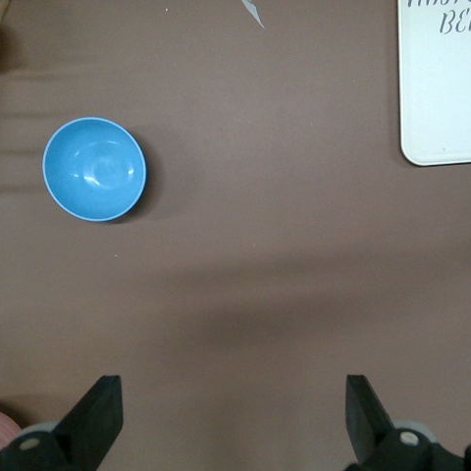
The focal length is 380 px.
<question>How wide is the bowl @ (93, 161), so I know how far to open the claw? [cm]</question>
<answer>About 13.0 cm across.</answer>
